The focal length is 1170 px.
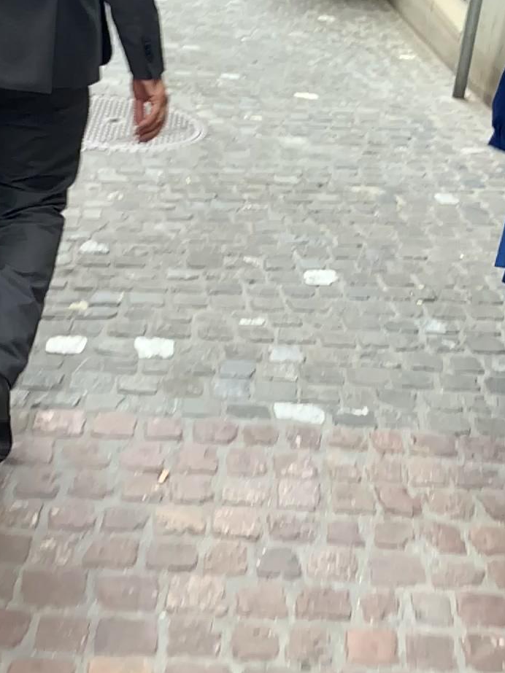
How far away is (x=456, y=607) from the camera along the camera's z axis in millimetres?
2079

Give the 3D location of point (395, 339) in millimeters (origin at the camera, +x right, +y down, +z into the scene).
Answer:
(373, 6, 3018)

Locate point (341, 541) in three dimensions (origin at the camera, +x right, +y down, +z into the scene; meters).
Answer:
(0.17, 0.39, 2.23)

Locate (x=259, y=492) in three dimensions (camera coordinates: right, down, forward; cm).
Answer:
(1, 31, 236)

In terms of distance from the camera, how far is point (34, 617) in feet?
6.42

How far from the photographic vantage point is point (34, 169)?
2224 millimetres

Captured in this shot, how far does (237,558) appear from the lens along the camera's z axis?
7.08 ft

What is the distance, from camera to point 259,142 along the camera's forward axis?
4.39 m

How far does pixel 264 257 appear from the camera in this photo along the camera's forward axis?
342cm

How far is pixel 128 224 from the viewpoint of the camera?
3562 mm

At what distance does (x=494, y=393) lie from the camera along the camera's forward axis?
2.82 m

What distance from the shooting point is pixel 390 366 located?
9.48 ft
